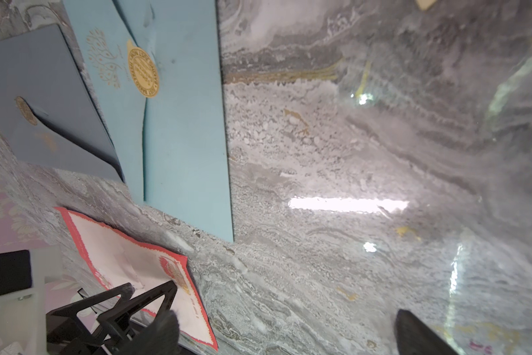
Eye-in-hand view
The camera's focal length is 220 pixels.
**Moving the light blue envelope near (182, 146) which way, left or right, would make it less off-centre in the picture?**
right

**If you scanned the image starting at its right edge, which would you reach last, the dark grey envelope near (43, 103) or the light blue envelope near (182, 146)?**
the dark grey envelope

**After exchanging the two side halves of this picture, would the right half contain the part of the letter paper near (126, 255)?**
yes

